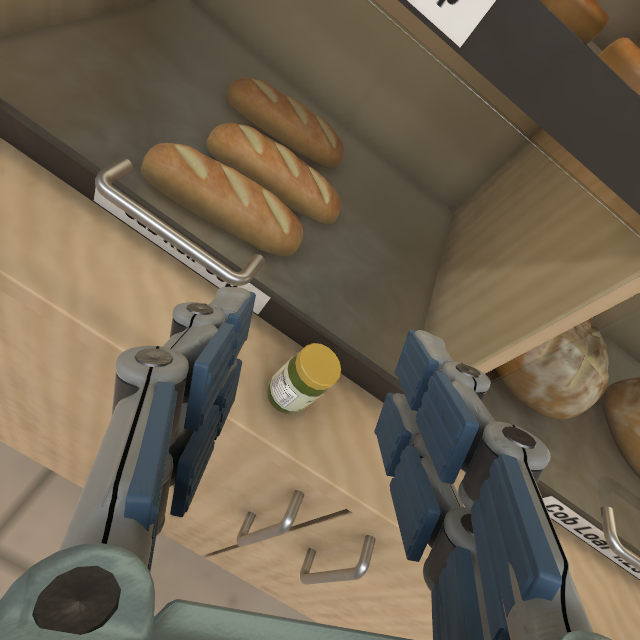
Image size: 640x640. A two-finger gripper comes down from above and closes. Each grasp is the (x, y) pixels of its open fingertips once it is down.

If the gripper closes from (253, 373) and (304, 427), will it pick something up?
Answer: No

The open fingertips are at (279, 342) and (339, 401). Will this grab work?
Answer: Yes

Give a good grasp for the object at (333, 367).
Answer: [[282, 351], [327, 404]]

